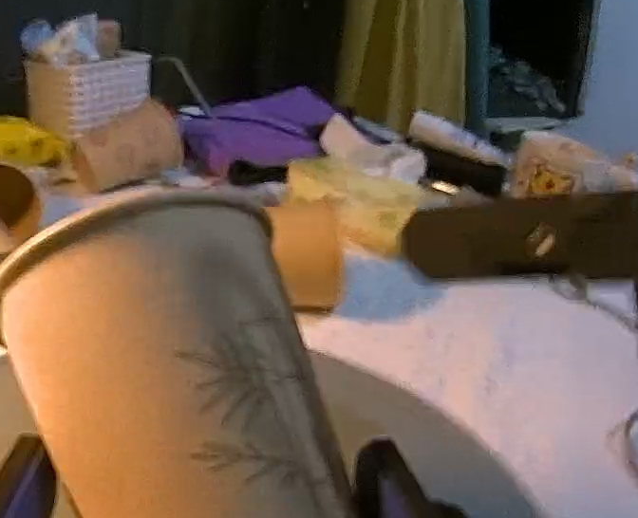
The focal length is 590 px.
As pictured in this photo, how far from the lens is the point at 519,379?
351mm

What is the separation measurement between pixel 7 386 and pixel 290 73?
3.719 feet

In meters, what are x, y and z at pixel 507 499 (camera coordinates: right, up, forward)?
(0.090, -0.105, 0.241)

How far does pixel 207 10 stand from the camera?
1203 millimetres

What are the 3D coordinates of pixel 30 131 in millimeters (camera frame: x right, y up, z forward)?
(-253, 120, 469)

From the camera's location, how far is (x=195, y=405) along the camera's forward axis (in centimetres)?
9.3

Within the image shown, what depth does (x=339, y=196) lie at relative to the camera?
453mm

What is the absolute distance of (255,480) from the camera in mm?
93

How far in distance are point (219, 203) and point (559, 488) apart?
0.25 metres

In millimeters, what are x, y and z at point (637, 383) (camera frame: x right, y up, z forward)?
(237, -83, 373)

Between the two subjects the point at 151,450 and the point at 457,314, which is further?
the point at 457,314

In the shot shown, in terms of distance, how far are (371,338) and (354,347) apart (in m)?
0.02

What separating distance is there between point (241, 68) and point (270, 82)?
7.4cm

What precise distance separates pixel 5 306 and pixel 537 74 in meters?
2.04

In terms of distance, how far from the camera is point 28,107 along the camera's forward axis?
1.680ft

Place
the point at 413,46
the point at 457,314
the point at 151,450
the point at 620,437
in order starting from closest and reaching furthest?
the point at 151,450 → the point at 620,437 → the point at 457,314 → the point at 413,46

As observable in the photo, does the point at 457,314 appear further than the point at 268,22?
No

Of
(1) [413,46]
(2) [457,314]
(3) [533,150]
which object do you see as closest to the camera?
(2) [457,314]

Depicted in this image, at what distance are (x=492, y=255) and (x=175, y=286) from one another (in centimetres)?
7.7

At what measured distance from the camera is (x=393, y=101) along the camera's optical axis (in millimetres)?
1234

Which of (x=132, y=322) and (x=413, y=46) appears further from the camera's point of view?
(x=413, y=46)

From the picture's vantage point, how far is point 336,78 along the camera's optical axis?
1.24m

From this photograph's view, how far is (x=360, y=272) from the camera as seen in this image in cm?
43.3
